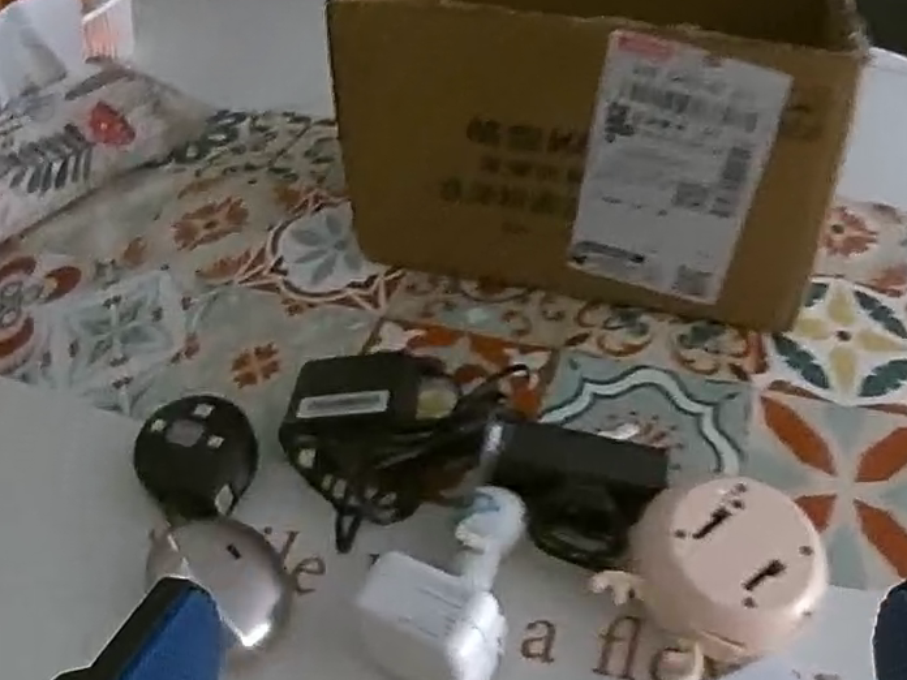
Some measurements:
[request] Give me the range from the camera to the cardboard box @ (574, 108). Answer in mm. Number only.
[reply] 328
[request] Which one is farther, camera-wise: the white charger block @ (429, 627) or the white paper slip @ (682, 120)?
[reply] white paper slip
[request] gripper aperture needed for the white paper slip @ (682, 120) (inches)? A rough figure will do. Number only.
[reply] 3
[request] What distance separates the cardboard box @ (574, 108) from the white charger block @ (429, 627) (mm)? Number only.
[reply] 215
